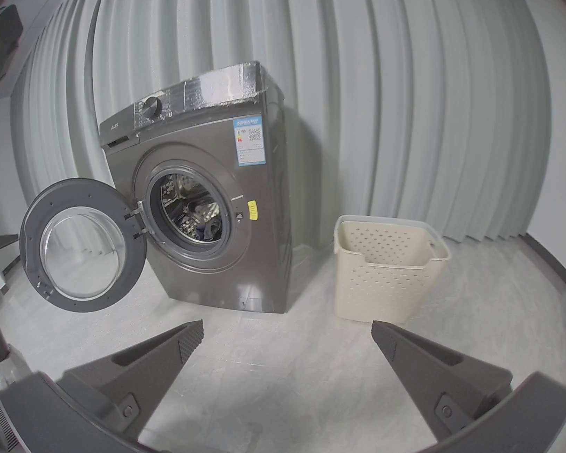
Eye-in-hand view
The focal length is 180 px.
camera depth of the spot at pixel (x=429, y=223)	952 mm.
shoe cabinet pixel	Shoe cabinet not found.
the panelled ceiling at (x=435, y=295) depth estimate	No panelled ceiling in view.
farther one between the spot at pixel (x=142, y=231) and the machine at (x=227, y=160)	The spot at pixel (x=142, y=231).
the spot at pixel (x=202, y=152) to the spot at pixel (x=127, y=186) straight line	346 mm.
